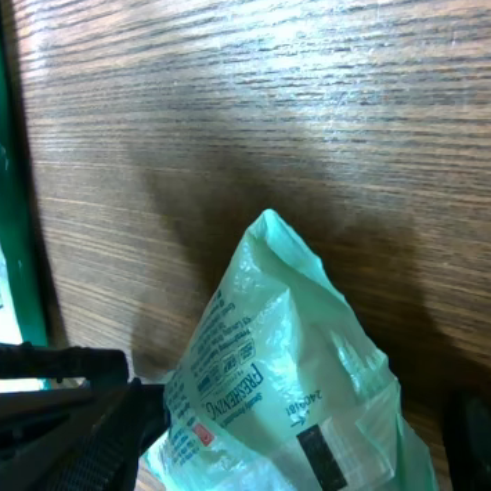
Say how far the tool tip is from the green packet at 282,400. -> The gap is 0.5 inches.
